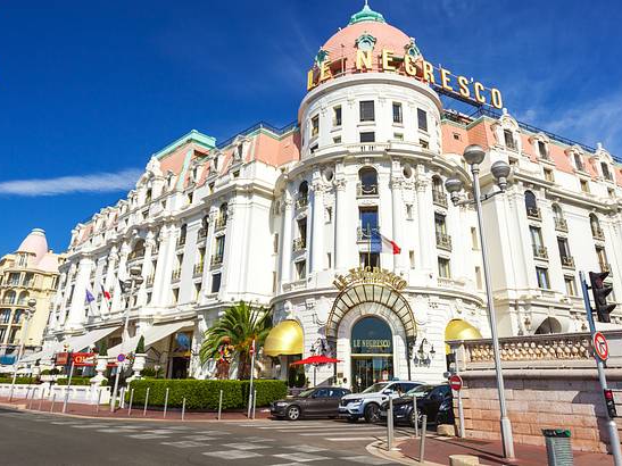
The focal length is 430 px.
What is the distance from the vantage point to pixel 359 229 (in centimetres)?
2958

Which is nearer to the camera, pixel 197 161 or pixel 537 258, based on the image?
pixel 537 258

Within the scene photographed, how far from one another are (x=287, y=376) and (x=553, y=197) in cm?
2685

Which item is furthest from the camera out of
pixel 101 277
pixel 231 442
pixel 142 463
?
pixel 101 277

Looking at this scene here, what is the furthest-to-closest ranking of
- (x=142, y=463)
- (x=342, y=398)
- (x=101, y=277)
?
(x=101, y=277), (x=342, y=398), (x=142, y=463)

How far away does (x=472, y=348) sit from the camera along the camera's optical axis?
45.8ft

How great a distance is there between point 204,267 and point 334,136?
16.0 meters

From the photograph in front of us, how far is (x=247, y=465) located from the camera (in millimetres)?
8617

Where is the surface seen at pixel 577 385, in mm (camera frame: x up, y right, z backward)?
(-3925, 6833, -10738)

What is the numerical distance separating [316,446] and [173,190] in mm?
38528

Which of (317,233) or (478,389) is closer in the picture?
(478,389)

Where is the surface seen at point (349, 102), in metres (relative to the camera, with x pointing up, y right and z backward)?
(10.07, 3.01, -33.23)

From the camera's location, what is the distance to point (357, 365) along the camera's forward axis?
87.6 ft

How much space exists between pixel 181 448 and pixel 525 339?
32.6 feet

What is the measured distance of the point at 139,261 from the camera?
4577cm

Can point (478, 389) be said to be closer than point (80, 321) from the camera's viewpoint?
Yes

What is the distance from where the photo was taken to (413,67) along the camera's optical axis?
3498cm

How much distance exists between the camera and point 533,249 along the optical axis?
1312 inches

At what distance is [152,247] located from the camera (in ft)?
147

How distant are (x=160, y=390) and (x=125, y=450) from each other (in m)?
15.2

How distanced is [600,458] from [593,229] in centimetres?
3412

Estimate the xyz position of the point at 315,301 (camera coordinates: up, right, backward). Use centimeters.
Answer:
(-450, 32, -2826)

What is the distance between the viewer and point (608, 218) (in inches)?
1521
